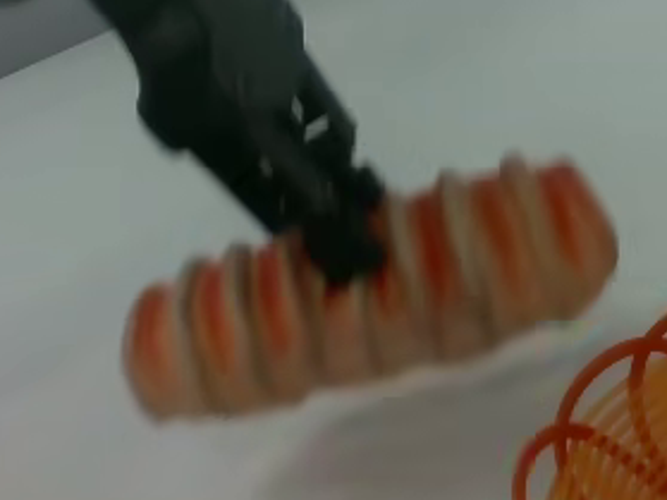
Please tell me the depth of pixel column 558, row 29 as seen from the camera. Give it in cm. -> ~71.1 centimeters
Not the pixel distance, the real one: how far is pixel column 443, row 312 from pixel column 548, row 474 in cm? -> ~5.7 centimeters
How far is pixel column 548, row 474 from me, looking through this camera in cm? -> ~41.7 centimeters
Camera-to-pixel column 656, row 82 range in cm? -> ~62.3 centimeters
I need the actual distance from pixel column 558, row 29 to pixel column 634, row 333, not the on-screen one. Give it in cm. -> ~28.1 centimeters
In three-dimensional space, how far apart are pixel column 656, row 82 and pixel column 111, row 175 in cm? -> ~27.5 centimeters
